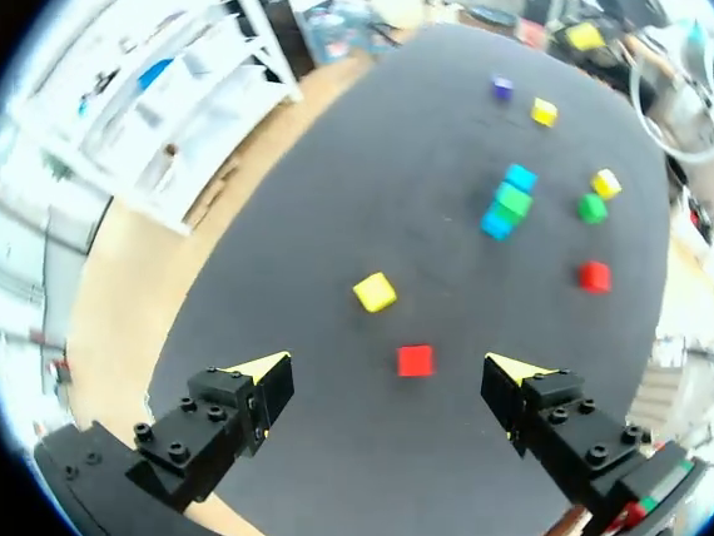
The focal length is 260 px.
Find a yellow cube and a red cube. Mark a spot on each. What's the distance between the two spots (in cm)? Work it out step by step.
Yellow cube: pixel (375, 291), depth ≈ 28.0 cm
Red cube: pixel (412, 358), depth ≈ 25.5 cm
Gap in the image plane ≈ 7.8 cm
Depth gap = 28.0 - 25.5 = 2.5 cm
Total distance = √(gap in the image plane² + depth gap²) = √(7.8² + 2.5²) = 8.2 cm
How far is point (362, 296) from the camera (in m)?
0.279
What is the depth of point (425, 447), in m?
0.246
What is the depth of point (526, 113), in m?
0.371
